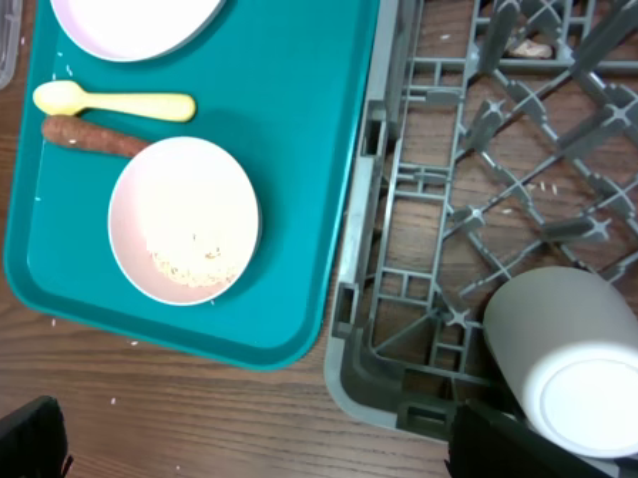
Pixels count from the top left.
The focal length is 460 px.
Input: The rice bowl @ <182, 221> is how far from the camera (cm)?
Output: 36.3 centimetres
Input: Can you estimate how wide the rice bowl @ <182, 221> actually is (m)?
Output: 0.113 metres
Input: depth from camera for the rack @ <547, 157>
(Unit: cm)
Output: 29.8 centimetres
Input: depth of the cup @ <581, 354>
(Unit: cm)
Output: 19.6 centimetres
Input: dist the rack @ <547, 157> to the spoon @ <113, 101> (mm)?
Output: 329 millimetres
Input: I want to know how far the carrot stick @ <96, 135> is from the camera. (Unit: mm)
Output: 382 millimetres
